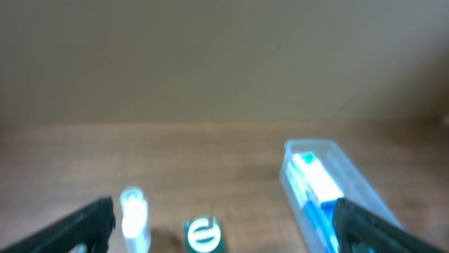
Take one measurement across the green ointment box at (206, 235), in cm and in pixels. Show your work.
Actual size ≈ 6.5 cm
Endpoints: (185, 239), (223, 233)
Apparent size = √((223 − 185)² + (239 − 233)²) = 38 px
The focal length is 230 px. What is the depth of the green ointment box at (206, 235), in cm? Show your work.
Distance = focal length × actual size ÷ apparent size = 230 × 6.5 ÷ 38 = 39.3 cm
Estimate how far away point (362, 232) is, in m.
0.075
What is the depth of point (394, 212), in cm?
49.4
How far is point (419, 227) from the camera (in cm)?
47.3
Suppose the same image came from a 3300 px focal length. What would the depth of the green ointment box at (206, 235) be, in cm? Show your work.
Distance = focal length × actual size ÷ apparent size = 3300 × 6.5 ÷ 38 = 564.5 cm
